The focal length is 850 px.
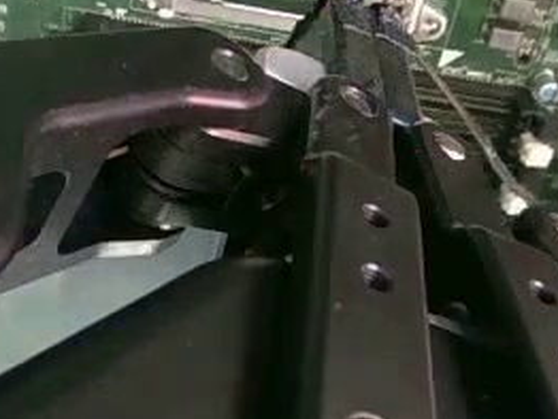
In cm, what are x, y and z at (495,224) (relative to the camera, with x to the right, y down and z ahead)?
(2.8, 0.2, 10.9)

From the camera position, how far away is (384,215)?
9.3 centimetres

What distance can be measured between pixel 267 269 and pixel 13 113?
0.097ft

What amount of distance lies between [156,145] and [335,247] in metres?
0.032

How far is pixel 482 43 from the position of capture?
0.255 meters

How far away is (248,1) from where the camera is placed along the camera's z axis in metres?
0.241

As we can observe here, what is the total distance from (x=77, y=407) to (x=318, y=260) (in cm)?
2.7

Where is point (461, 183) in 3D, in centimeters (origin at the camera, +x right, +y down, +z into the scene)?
(2.5, -0.4, 11.6)

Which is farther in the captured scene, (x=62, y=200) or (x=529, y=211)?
(x=529, y=211)

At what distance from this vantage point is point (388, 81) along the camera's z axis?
136 mm

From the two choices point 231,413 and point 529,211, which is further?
point 529,211

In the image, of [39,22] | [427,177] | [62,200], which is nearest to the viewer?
[62,200]

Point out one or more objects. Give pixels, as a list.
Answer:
- thin wire locking lever (488, 149)

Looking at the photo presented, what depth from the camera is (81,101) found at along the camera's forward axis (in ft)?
0.291

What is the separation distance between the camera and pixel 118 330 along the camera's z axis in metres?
0.075

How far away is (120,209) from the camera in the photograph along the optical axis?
0.354 ft

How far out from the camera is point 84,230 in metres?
0.104

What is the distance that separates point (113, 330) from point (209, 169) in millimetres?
37
